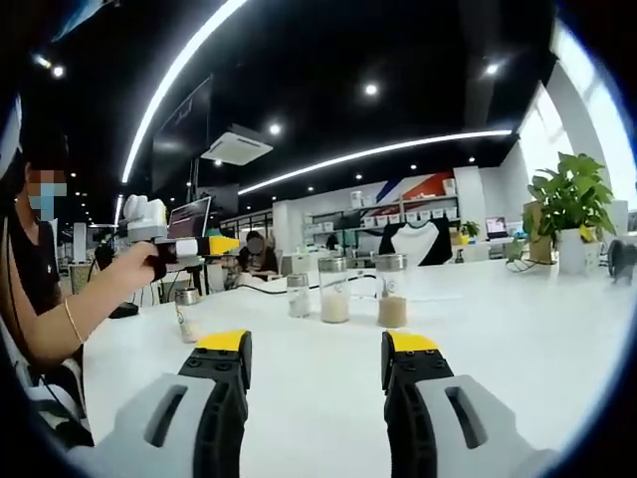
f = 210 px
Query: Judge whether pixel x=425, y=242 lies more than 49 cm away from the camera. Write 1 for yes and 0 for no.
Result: 1
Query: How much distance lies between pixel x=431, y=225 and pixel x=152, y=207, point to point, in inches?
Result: 48
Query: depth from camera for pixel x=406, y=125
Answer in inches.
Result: 125
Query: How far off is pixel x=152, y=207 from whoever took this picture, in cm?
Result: 25
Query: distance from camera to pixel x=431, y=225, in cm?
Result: 106
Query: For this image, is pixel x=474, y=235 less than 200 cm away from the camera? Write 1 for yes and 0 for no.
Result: 0
